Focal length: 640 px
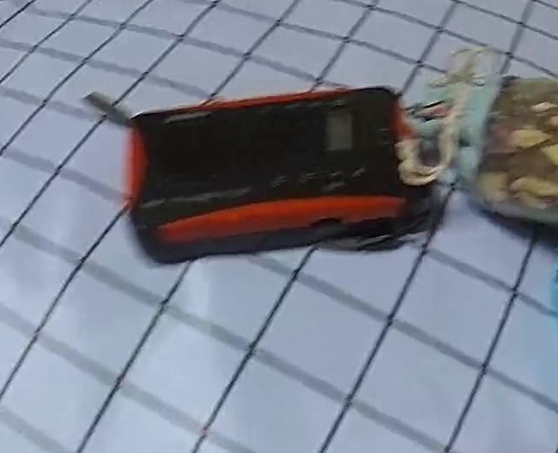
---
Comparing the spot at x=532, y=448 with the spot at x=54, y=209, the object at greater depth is the spot at x=54, y=209.
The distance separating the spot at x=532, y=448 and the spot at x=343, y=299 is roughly 9.1 cm.
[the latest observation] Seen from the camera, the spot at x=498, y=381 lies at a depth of 22.5 cm.
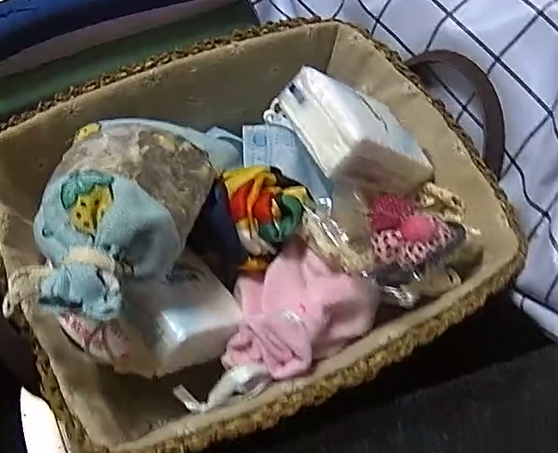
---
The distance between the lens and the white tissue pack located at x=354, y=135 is 28.5 cm.
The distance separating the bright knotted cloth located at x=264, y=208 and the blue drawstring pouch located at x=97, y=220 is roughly 8.2 cm.
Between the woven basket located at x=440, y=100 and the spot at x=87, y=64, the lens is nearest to the woven basket located at x=440, y=100.
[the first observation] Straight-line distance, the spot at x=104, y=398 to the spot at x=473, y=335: 14.2 cm.
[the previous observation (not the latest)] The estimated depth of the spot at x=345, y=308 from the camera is 24.1 cm.
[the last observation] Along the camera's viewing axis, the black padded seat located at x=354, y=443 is 23.1 cm out.
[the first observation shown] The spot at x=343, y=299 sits 24.2 cm from the camera.
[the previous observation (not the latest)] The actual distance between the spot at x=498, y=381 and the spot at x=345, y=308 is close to 6.4 cm.
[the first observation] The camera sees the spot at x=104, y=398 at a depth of 22.9 cm.
